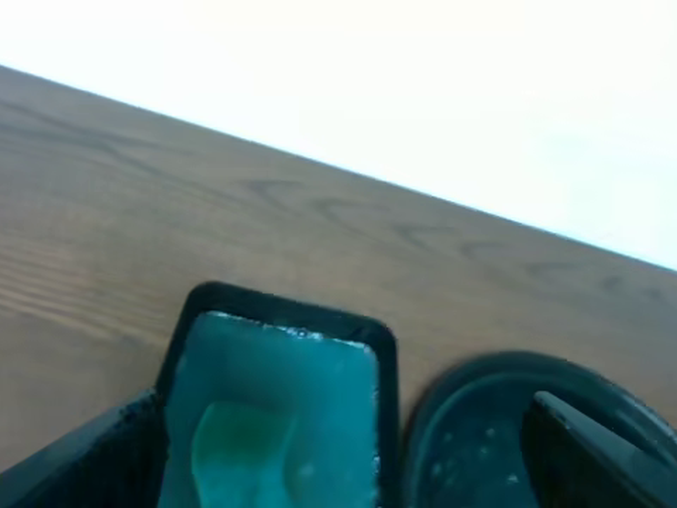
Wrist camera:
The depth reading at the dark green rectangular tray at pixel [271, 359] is 16 in.
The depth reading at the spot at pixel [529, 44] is 21 in.
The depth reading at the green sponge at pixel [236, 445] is 12 in.
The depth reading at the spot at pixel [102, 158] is 20 in.
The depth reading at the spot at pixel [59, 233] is 17 in.
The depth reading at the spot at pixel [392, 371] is 16 in.
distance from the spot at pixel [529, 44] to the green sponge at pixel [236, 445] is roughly 21 in
